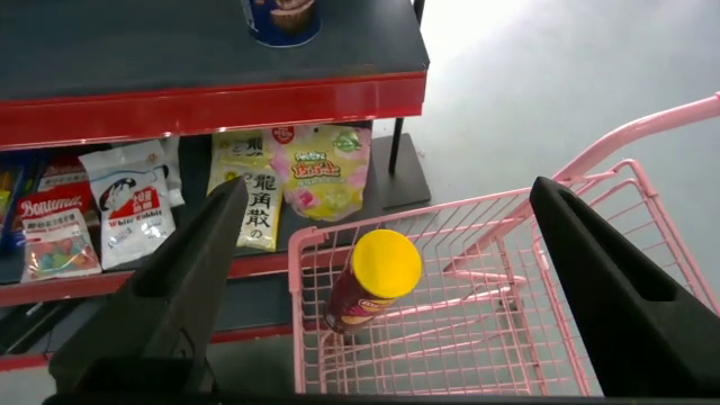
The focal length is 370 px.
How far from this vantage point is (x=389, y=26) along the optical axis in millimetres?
326

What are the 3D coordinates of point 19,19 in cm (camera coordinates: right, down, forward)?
(-29.7, -16.6, 32.9)

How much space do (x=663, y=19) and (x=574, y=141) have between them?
0.951m

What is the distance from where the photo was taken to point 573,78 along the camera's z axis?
161.3 cm

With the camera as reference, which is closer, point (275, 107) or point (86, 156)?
point (275, 107)

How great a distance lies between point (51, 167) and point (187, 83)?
63.7cm

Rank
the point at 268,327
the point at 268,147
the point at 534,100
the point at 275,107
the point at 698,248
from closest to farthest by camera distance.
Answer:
the point at 275,107 < the point at 268,147 < the point at 268,327 < the point at 698,248 < the point at 534,100

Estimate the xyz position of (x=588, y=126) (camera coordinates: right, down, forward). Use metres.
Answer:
(0.961, -0.326, 1.503)

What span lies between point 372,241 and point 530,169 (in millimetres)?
1270

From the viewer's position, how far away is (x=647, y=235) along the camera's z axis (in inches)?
50.55

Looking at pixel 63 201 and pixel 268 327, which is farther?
pixel 268 327

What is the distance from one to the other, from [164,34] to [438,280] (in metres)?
0.999

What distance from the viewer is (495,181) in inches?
55.02

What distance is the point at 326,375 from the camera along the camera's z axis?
3.186 feet

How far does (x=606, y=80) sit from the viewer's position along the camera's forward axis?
160.9cm

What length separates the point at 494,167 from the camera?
1.422m

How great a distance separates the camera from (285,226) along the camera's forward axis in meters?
0.683

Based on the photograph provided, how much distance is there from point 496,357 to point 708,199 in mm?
1072

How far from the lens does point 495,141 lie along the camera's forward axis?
146.8 centimetres

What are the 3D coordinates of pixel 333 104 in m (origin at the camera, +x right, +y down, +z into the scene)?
(-0.018, -0.086, 0.311)

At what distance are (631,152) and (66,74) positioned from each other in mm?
1740

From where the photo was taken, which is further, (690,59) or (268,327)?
(690,59)

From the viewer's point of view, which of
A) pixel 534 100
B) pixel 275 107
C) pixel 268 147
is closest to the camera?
pixel 275 107
